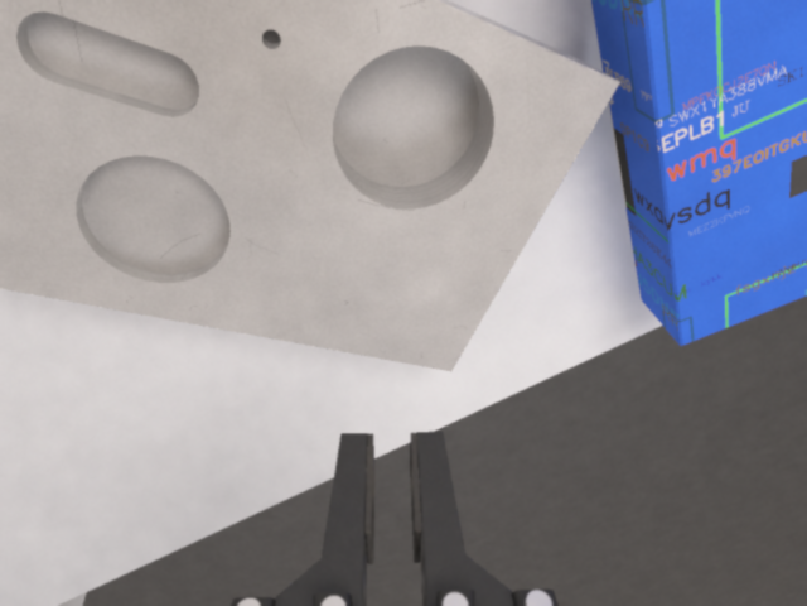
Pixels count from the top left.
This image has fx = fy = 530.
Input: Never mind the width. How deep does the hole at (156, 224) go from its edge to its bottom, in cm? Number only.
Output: 0.5
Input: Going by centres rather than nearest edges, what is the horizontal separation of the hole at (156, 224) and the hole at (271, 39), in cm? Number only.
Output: 6.3
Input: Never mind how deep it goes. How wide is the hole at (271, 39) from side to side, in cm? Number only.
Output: 0.5
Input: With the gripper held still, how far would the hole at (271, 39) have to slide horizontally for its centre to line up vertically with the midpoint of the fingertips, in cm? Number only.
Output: 8.4
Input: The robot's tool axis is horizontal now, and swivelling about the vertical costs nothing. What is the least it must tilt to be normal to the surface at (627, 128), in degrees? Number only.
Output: 0
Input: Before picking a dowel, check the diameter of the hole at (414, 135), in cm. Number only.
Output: 4.7
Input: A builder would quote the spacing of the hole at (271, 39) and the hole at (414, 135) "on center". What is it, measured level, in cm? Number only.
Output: 4.4
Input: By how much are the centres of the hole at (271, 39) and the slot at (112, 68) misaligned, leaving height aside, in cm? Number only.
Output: 3.9
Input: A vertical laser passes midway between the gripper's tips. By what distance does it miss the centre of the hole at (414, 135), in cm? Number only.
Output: 5.8
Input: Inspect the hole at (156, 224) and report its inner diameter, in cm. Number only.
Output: 4.1
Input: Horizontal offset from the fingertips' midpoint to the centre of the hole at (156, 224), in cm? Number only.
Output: 6.9
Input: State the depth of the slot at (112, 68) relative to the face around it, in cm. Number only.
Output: 0.6
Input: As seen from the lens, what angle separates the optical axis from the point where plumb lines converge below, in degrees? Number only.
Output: 38
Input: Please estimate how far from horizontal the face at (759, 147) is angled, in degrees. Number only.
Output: 0
